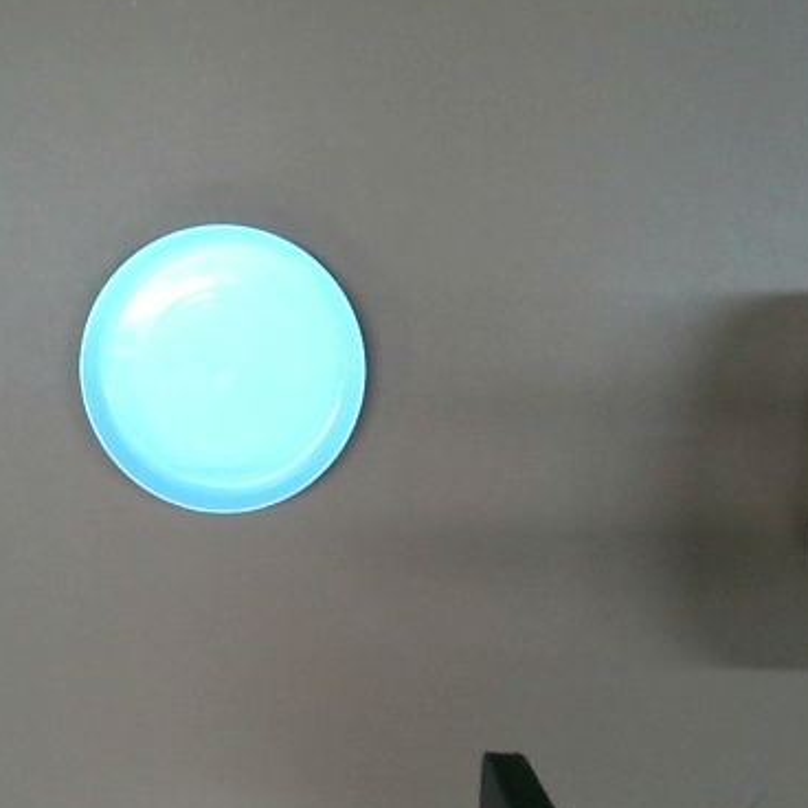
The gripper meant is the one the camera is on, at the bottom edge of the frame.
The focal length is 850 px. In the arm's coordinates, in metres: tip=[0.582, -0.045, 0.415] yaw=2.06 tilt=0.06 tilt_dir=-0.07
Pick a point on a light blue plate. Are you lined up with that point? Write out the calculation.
Light blue plate: pixel (220, 341)
Where the gripper would land: (287, 488)
Offset right in the picture ~ -0.042 m
Offset up in the picture ~ 0.097 m
Picture right, in the arm's axes = (cos(yaw), sin(yaw)) = (cos(2.06), sin(2.06)) = (-0.470, 0.883)
Picture up, in the arm's axes = (-sin(yaw), cos(yaw)) = (-0.883, -0.470)
Move = offset right * picture right + offset up * picture up = -0.042 * (-0.470, 0.883) + 0.097 * (-0.883, -0.470) = (-0.066, -0.083) m
Goal = tip + move = (0.582, -0.045) + (-0.066, -0.083) = (0.516, -0.128) m
Length of the move = sqrt((-0.066)**2 + (-0.083)**2) = 0.106 m
Lined up (within 0.02 m)? 0.106 >= 0.02, so no
